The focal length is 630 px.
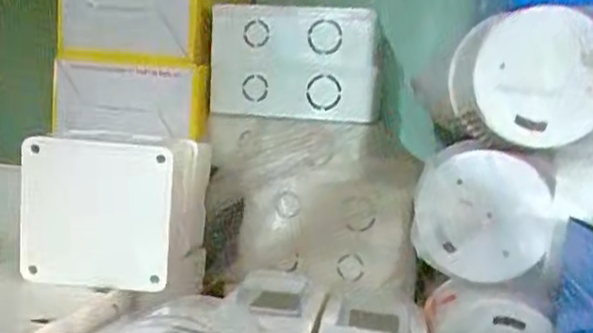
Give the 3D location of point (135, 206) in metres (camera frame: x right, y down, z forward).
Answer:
(-0.124, 0.030, 0.482)

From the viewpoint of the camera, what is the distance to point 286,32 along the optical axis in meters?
0.616

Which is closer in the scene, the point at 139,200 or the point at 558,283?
the point at 558,283

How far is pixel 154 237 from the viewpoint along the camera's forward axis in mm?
521

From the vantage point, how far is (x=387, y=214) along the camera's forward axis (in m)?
0.563

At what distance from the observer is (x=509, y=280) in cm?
44.9

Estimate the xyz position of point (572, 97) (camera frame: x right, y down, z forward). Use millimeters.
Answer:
(190, -47, 436)

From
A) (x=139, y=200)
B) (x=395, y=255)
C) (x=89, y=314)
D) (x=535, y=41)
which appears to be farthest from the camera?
(x=395, y=255)

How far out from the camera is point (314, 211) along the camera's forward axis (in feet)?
1.915

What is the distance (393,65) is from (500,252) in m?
0.340

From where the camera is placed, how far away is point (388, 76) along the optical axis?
73.7cm

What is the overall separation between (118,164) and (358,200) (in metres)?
0.231

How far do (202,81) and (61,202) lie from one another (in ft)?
0.633

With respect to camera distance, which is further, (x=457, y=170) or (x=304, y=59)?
(x=304, y=59)

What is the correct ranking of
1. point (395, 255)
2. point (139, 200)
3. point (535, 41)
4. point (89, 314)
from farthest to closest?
point (395, 255), point (139, 200), point (535, 41), point (89, 314)

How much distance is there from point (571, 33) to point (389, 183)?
0.203 m

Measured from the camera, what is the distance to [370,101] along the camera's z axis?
0.597 meters

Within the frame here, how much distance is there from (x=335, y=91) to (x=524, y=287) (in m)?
0.248

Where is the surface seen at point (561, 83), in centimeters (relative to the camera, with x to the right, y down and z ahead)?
(18.2, -5.7, 43.6)

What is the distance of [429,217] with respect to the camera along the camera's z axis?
0.459 m

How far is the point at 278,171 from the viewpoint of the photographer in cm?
58.6

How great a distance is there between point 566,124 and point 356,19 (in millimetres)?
227

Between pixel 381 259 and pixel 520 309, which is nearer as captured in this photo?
pixel 520 309
